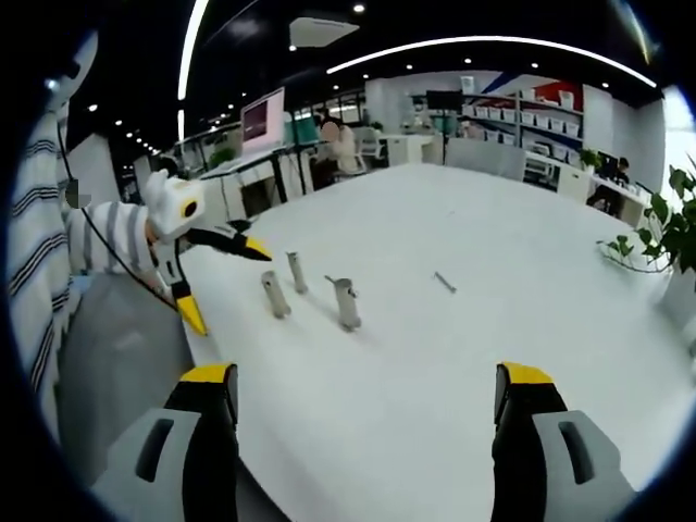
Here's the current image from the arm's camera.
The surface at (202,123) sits 3.552 metres from the camera.
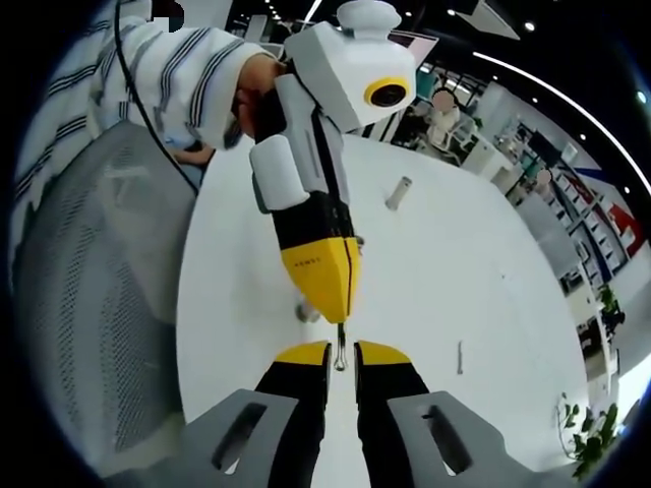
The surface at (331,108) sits 0.111 metres from the camera.
